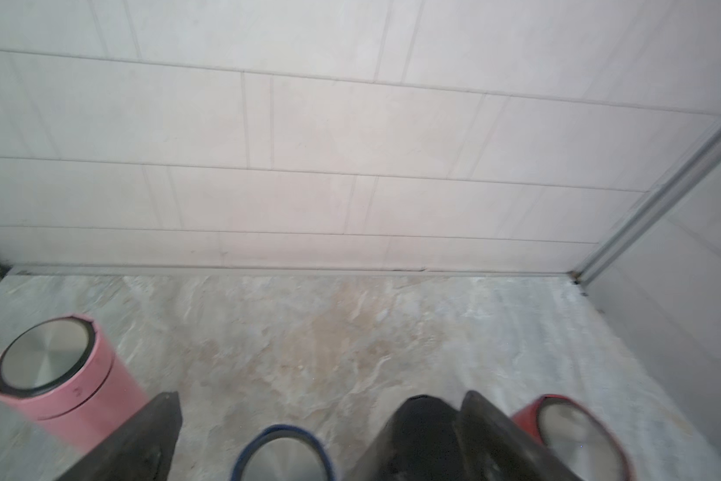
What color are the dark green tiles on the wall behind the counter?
They're whitish, not dark green.
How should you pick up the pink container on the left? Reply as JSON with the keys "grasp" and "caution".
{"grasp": "close the fingers around the sides of the body, below the lid", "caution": "keep it upright and don't lift by the lid, in case it is loose or there is liquid inside"}
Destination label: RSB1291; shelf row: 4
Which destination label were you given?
RSB1291
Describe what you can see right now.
Several cylindrical containers, including a pink one with a metallic lid top, are on a marbled surface in front of a pale tiled wall, with dark gripper fingers at the bottom edge.
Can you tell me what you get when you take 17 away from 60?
Taking 17 away from 60 leaves 43.
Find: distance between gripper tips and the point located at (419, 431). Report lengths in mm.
136 mm.
